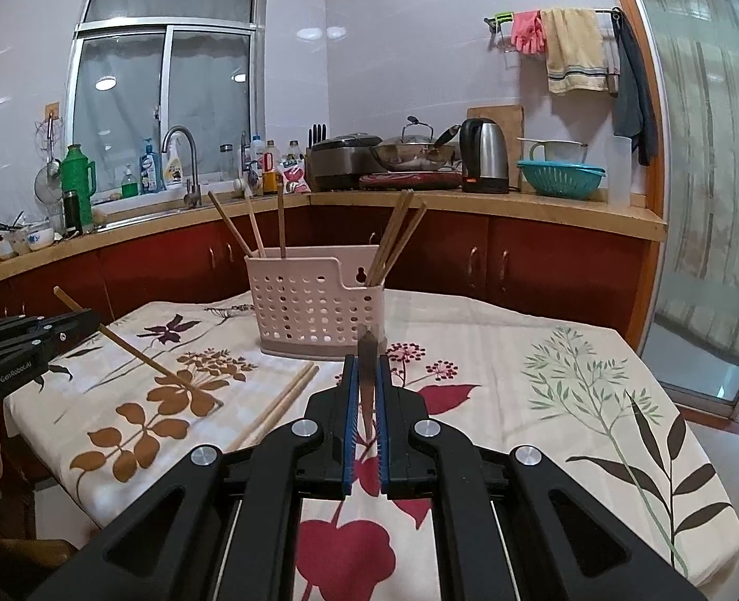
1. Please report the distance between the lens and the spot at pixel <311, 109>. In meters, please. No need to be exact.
Depth: 1.65 m.
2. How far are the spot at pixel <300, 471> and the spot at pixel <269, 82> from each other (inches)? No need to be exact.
About 75 in.
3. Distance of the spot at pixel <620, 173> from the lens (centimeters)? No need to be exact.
68 cm.
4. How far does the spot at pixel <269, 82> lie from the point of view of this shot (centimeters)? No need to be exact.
Maybe 142 cm.
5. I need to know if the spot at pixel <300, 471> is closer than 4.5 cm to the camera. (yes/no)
No
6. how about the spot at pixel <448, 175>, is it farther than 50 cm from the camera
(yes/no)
Yes
